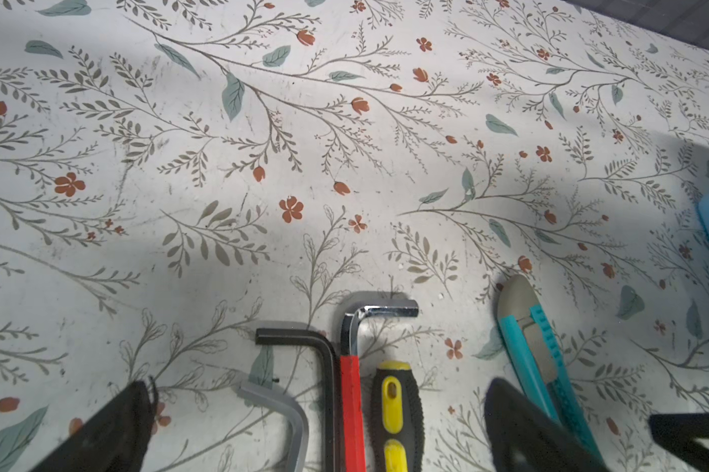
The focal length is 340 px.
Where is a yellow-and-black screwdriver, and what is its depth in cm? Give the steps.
Position in the image: (395, 399)
Endpoints: (371, 434), (424, 434)
Apparent size = 424 − 371 = 53 px
Actual size ≈ 2.6 cm
Distance from the camera = focal length × actual size ÷ apparent size = 340 × 2.6 ÷ 53 = 16.7 cm
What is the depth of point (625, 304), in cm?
25.6
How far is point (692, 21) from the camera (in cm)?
47.9
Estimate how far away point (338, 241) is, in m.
0.221
